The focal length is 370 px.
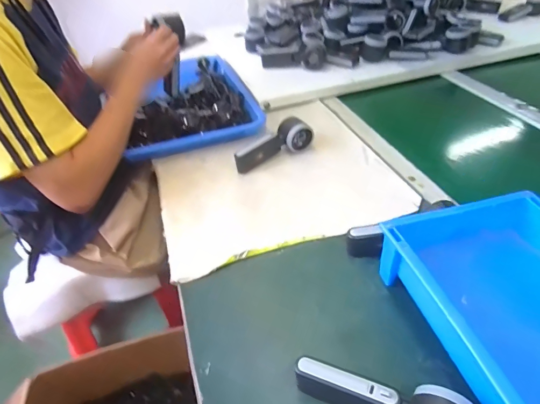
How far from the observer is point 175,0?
53.27 inches

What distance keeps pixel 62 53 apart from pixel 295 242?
0.567 metres

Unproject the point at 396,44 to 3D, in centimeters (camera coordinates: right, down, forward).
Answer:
(33.9, -42.3, 98.2)

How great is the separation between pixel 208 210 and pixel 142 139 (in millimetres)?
214

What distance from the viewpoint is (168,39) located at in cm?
69.2

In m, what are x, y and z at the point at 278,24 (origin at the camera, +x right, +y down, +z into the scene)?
(0.027, -0.536, 1.106)

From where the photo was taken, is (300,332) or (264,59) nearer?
(300,332)

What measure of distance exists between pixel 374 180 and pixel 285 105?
303mm

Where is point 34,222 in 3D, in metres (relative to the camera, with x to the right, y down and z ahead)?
(-0.485, 0.042, 0.755)

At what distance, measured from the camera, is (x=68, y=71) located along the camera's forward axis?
696 mm

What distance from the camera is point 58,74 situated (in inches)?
25.69

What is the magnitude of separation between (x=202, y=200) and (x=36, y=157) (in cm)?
25.7

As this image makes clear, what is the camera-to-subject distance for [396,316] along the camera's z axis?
446 mm

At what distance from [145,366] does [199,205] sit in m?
0.587

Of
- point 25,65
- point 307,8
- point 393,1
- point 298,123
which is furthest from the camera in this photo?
point 307,8

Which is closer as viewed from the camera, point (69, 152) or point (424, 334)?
point (424, 334)

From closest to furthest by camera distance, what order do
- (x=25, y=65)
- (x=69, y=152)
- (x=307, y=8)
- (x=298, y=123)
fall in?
(x=25, y=65), (x=69, y=152), (x=298, y=123), (x=307, y=8)

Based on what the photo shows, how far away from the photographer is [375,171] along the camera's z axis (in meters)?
0.675

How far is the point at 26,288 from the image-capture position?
83.5cm

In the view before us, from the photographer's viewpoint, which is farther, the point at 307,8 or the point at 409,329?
the point at 307,8

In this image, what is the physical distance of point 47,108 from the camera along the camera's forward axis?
0.558 meters

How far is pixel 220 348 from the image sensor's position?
43.0 cm

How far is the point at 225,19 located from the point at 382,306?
1.347 metres
